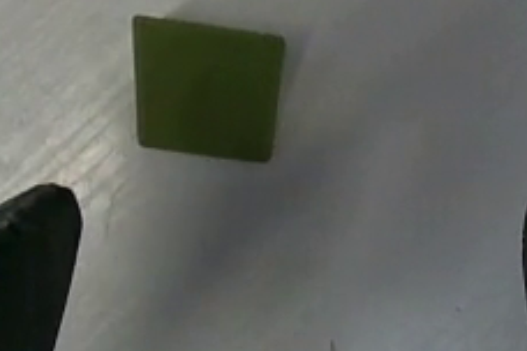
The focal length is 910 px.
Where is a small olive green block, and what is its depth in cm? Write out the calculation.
Location: (209, 79)
Endpoints: (137, 81), (279, 99)
Apparent size = sqrt((279 - 137)**2 + (99 - 81)**2) = 143 px
Real size ~ 2.9 cm
Distance = focal length * real size / apparent size = 910 * 2.9 / 143 = 18.5 cm
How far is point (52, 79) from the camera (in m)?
0.197
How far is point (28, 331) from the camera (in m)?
0.130
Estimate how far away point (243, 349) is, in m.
0.201
